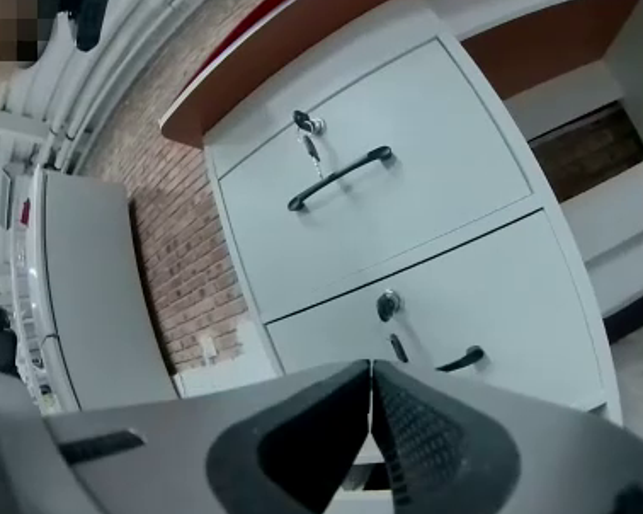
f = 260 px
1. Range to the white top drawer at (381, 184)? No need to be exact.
22 cm
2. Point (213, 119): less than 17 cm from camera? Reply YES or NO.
NO
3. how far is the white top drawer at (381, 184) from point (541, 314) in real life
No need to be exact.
18 cm
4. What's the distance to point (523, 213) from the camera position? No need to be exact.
16 cm
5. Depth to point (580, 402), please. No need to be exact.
14 cm
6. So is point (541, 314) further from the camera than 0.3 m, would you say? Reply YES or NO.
NO
